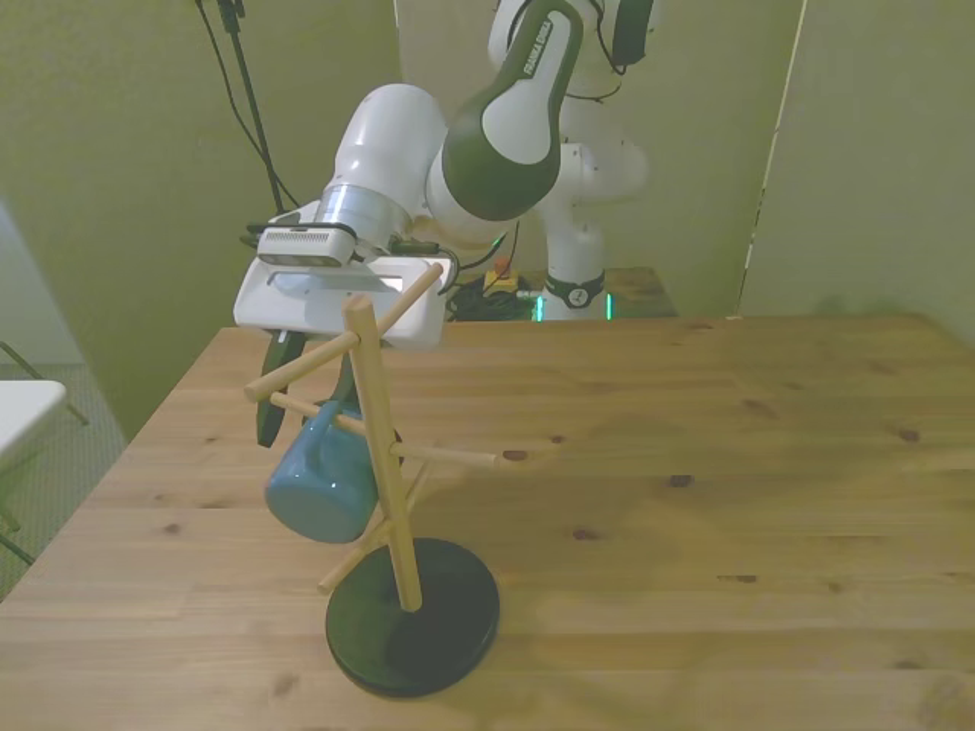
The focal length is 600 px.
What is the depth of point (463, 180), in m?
0.527
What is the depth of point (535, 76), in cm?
56.2
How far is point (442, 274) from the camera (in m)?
0.493
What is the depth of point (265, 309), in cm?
52.6
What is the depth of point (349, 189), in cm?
50.9
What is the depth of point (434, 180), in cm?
56.7
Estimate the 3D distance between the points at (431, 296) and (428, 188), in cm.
14.7
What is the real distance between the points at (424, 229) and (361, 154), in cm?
9.2
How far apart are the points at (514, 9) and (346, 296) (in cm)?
36.3
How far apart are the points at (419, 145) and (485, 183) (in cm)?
8.3
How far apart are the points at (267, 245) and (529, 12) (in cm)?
36.4
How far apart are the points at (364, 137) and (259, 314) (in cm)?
18.1
